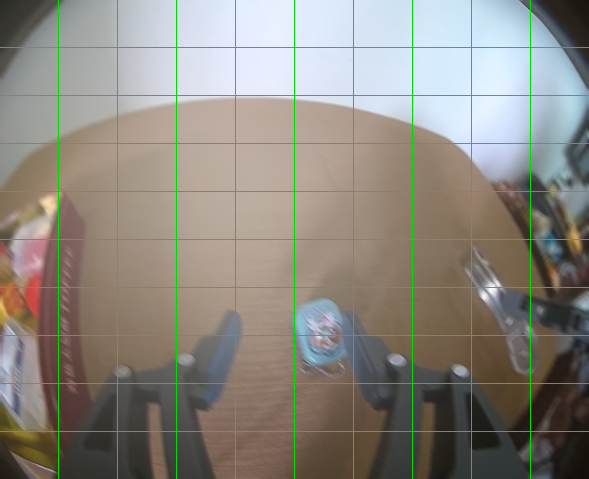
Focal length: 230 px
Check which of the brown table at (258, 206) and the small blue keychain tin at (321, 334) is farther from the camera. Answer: The brown table
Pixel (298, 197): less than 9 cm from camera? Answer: No
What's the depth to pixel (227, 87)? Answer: Roughly 31.5 cm
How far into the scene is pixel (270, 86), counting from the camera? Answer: Roughly 32.8 cm
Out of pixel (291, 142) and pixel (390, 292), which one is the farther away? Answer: Pixel (291, 142)
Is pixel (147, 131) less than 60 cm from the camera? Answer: Yes
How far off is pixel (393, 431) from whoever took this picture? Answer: Roughly 4.2 cm
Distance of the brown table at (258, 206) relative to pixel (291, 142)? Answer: Roughly 12.2 cm
